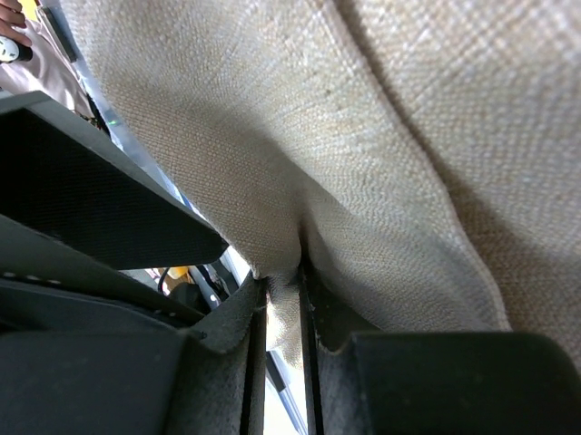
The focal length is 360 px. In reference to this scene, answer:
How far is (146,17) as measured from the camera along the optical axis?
8.2cm

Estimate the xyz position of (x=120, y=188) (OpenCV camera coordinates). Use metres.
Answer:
(-0.059, -0.010, 0.125)

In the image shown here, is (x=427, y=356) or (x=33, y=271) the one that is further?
(x=33, y=271)

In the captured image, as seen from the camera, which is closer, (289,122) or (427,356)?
(427,356)

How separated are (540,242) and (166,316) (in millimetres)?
79

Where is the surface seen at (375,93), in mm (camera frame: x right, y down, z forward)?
(16, -23, 65)

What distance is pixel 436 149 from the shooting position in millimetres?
63

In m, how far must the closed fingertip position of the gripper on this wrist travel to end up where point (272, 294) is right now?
0.014

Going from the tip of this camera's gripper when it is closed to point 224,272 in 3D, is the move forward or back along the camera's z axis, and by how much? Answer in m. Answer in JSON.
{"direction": "forward", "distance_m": 0.196}

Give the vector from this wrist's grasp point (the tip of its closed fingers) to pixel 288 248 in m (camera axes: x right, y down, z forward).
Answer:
(0.002, -0.010, -0.023)

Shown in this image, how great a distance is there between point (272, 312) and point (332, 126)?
9.7 centimetres

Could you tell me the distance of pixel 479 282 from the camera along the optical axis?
0.068 m

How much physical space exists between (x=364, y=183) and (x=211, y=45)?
48 millimetres

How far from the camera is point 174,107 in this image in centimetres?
9.6

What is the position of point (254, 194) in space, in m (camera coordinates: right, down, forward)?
(-0.011, -0.007, 0.111)

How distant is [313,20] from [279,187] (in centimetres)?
5.4

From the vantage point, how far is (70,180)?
0.121m

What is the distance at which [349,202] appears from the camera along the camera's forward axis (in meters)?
0.087

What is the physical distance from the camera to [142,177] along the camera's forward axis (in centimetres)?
12.9

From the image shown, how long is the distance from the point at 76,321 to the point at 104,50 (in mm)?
66

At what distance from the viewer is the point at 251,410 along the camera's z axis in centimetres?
6.7

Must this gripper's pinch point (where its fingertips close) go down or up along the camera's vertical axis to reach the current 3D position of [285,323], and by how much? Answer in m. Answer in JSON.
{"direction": "down", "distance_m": 0.024}

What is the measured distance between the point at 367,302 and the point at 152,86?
86mm

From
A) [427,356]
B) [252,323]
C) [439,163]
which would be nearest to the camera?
[427,356]

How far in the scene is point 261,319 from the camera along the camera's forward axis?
0.306ft

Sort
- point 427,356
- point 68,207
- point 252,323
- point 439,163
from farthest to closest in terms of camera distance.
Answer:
1. point 68,207
2. point 252,323
3. point 439,163
4. point 427,356
